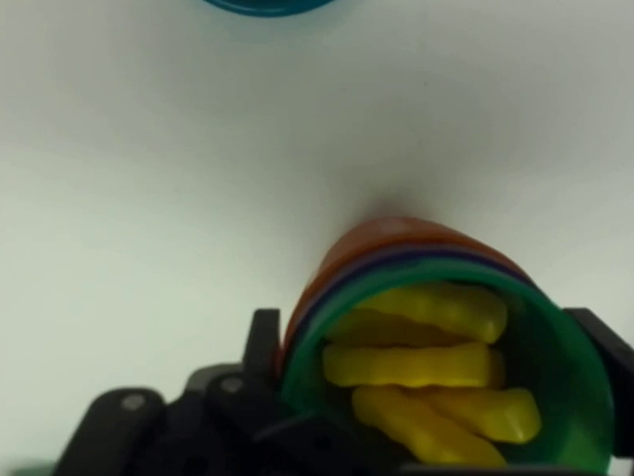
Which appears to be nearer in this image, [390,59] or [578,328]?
[578,328]

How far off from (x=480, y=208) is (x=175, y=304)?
0.134 m

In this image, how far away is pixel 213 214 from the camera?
244 millimetres

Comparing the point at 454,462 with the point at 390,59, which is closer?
the point at 454,462

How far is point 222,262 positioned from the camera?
24.9cm

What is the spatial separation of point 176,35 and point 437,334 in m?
0.147

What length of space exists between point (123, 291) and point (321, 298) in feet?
0.468

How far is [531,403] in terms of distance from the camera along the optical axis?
0.158m

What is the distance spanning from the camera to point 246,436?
10.0 centimetres

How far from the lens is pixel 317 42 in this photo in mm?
224

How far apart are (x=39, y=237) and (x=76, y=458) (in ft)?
0.587

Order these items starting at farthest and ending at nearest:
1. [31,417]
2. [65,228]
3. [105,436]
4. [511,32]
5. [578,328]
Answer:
[31,417], [65,228], [511,32], [578,328], [105,436]

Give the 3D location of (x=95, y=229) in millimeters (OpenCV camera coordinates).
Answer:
(-94, -3, 248)

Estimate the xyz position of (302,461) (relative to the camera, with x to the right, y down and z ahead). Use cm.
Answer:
(-0.2, 3.4, 8.8)

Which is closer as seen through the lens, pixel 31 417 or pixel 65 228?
pixel 65 228

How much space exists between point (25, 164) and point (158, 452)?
0.178m

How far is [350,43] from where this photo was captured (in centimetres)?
22.3

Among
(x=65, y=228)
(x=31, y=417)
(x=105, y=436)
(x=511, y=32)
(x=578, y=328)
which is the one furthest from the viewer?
(x=31, y=417)

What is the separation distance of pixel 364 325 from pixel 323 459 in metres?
0.090

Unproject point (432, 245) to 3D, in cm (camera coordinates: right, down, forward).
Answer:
(2.9, 0.2, 14.9)

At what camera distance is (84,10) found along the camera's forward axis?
22.5 centimetres

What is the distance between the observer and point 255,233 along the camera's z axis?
0.802 feet

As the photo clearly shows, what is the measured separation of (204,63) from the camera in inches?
8.97
